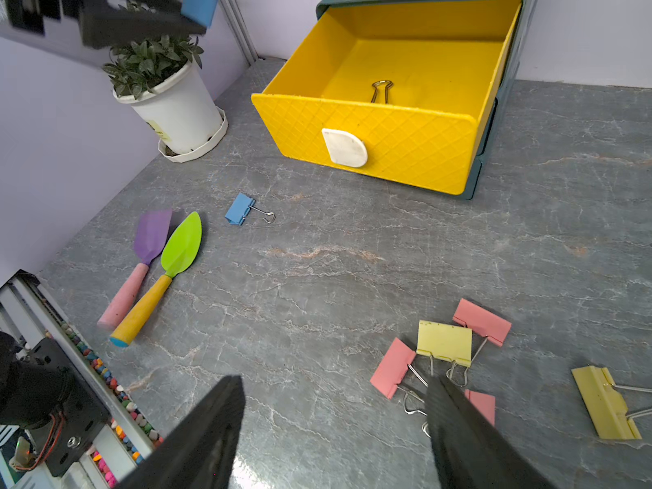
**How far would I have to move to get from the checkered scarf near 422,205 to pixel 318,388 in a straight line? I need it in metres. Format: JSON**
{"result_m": null}

**Where in the image do you see a pale yellow binder clip, and how far from the camera (in metres)? Format: JSON**
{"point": [443, 342], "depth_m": 0.275}

**Checking: how far is pixel 446,307 from my camera right now? I need it in metres. Format: JSON**
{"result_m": 0.315}

